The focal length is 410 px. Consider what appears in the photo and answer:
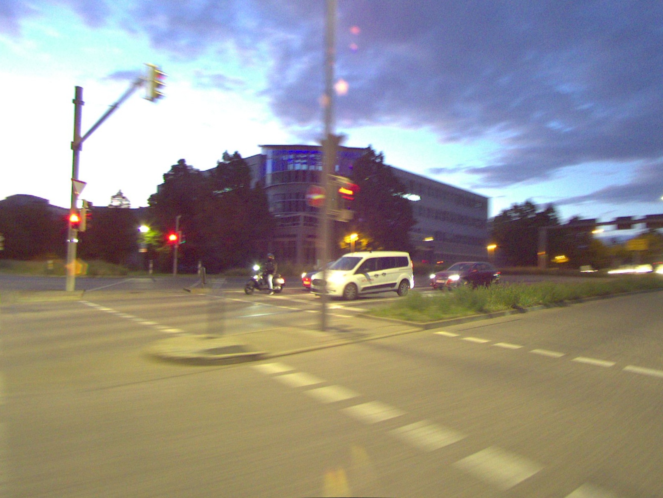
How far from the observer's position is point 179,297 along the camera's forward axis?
1540 centimetres

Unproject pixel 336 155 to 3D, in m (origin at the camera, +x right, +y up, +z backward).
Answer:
(0.10, 1.88, -8.55)

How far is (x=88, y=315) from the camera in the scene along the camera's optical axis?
10650 mm

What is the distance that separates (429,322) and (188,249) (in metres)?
40.5

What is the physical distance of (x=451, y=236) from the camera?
74351mm

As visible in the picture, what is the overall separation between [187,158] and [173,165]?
1.68 metres

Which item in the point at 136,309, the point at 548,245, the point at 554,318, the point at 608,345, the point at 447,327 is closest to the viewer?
the point at 608,345

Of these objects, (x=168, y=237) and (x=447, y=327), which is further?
(x=168, y=237)

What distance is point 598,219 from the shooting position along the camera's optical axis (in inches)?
2079

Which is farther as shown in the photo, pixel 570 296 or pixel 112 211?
pixel 112 211

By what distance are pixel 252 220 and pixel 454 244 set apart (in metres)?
36.3

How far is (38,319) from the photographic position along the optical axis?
32.9 feet

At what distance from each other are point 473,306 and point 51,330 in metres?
9.93

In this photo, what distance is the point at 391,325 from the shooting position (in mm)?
9222

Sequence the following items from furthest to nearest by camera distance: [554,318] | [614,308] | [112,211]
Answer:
[112,211], [614,308], [554,318]

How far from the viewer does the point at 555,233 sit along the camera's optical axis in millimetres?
68895

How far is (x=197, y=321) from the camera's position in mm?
9819

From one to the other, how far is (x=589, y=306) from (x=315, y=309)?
31.5 feet

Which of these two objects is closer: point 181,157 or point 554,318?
point 554,318

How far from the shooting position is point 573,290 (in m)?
15.1

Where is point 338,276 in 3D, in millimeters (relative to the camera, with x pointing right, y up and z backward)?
(260, -979, -15251)

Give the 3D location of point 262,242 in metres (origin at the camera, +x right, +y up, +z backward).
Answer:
(-8.22, 0.71, -49.65)

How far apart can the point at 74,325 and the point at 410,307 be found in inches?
309
